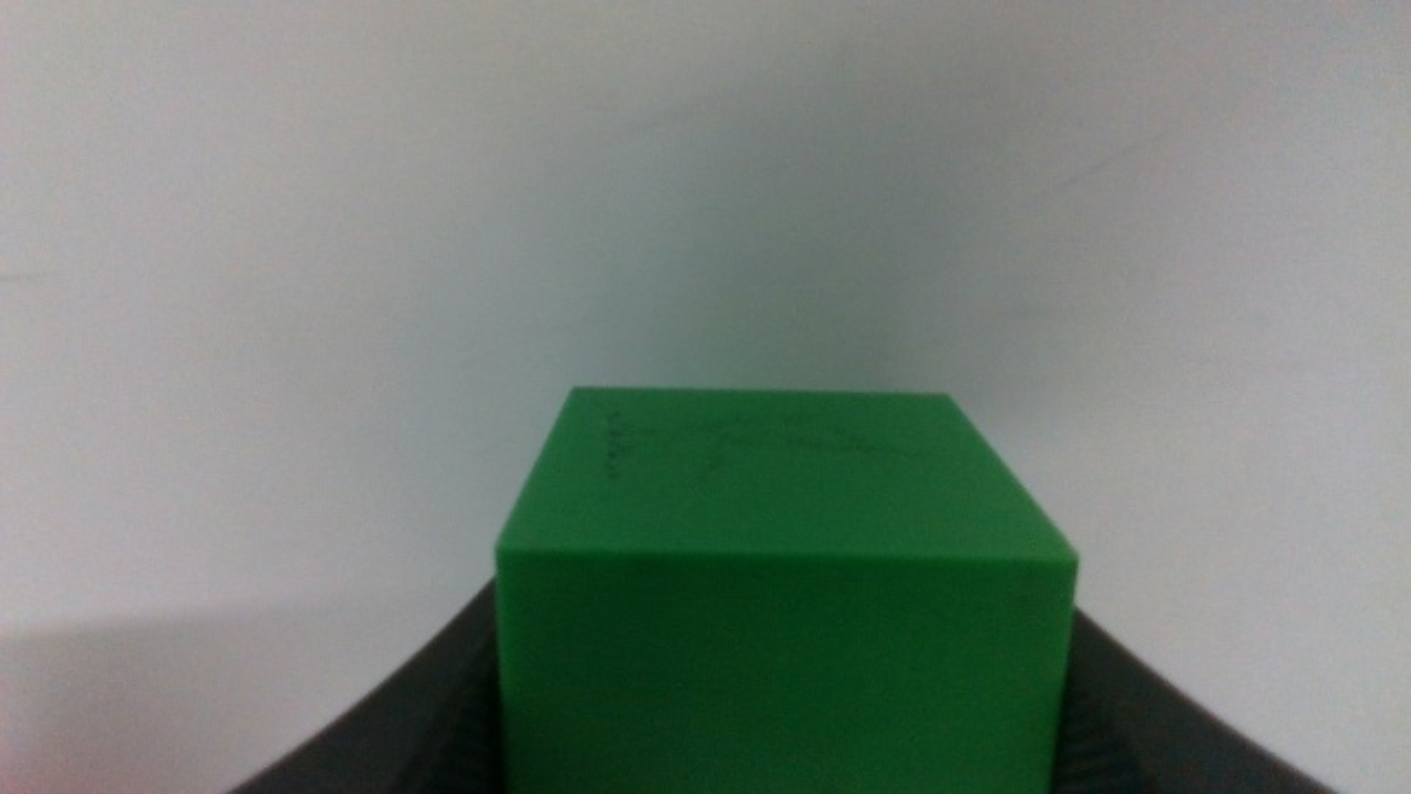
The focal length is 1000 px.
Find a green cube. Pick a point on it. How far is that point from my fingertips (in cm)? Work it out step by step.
Where the fingertips would meet: at (761, 661), depth ≈ 11.9 cm
Green cube: at (785, 596), depth ≈ 8.9 cm
Ahead = object depth - fingertip depth = 8.9 - 11.9 = -3.0 cm
Right of the fingertips ≈ 0.1 cm
Down from the fingertips ≈ -1.4 cm
Straight-line distance = √(ahead² + right² + down²) = √((-3.0)² + 0.1² + (-1.4)²) = 3.3 cm
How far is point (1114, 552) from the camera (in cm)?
17.9
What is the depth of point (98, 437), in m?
0.17
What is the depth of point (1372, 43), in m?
0.16
